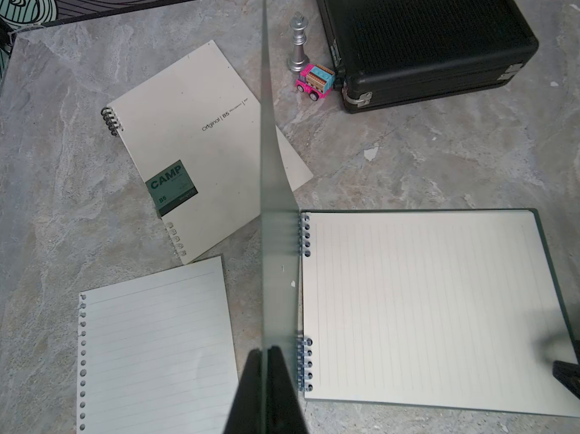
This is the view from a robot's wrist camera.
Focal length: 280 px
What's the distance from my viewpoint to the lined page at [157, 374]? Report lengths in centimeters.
roughly 30 centimeters
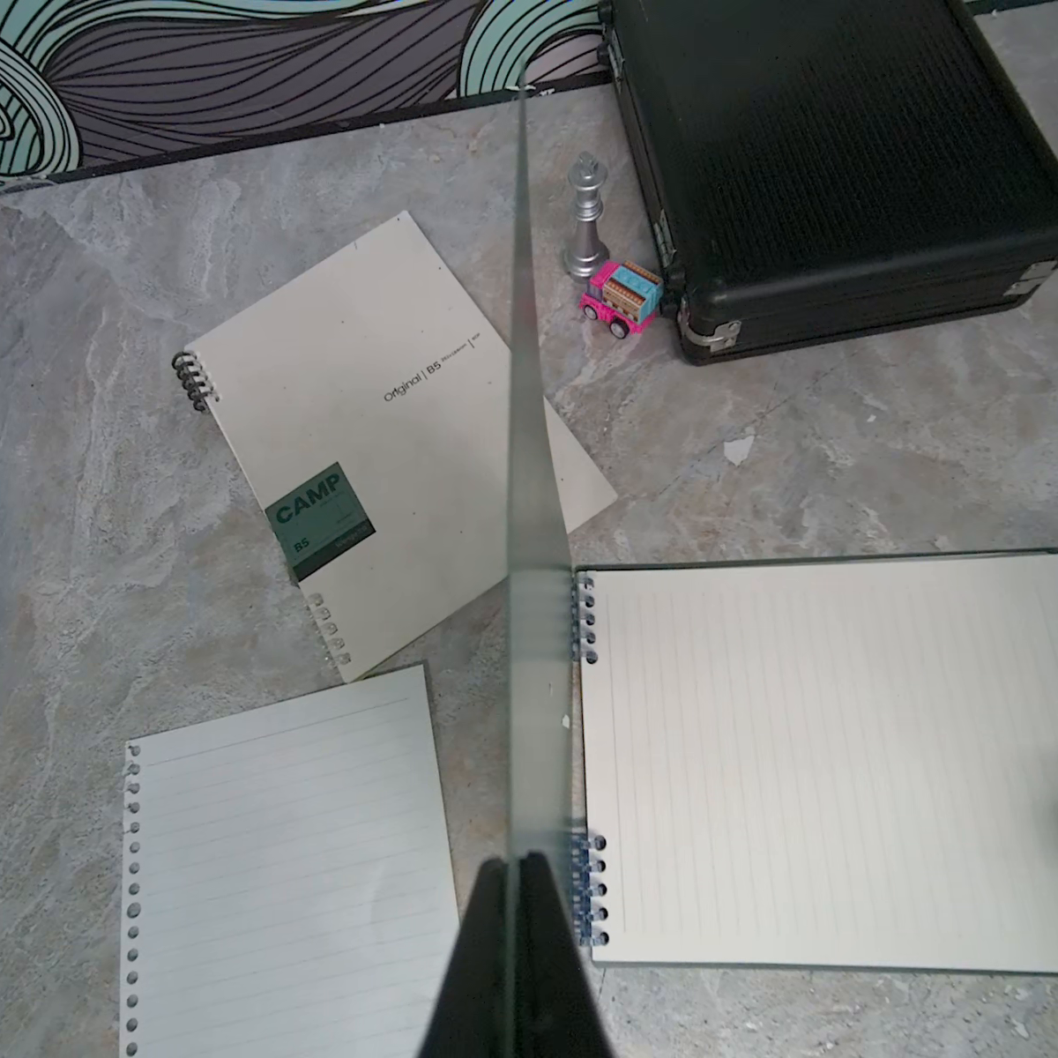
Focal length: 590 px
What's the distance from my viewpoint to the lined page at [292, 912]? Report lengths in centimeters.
roughly 30 centimeters
